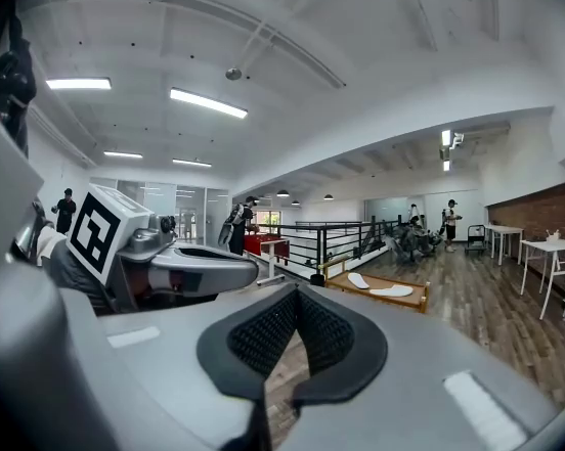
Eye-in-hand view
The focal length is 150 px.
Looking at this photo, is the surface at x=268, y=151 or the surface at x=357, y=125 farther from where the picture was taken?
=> surface at x=268, y=151
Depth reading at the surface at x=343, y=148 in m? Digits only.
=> 2.05
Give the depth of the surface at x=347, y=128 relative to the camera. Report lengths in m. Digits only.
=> 1.95
